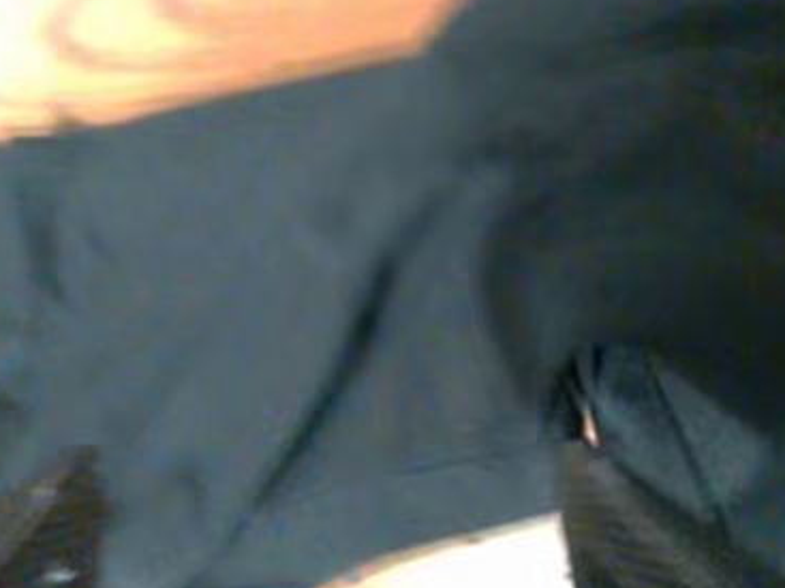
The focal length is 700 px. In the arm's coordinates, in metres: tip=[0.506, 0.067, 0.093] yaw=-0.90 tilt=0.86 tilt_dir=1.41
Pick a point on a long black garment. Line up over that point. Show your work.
Long black garment: at (291, 289)
Where the gripper would land: (575, 439)
Offset right in the picture ≈ -0.094 m
Offset up in the picture ≈ 0.043 m
Picture right, in the arm's axes = (cos(yaw), sin(yaw)) = (cos(-0.90), sin(-0.90)) = (0.622, -0.783)
Picture up, in the arm's axes = (-sin(yaw), cos(yaw)) = (0.783, 0.622)
Move = offset right × picture right + offset up × picture up = -0.094 × (0.622, -0.783) + 0.043 × (0.783, 0.622) = (-0.025, 0.100) m
New position = tip + move = (0.506, 0.067) + (-0.025, 0.100) = (0.481, 0.167) m
Distance to move = √((-0.025)² + 0.100²) = 0.103 m
Lined up to begin with (within 0.02 m)? 0.103 ≥ 0.02, so no
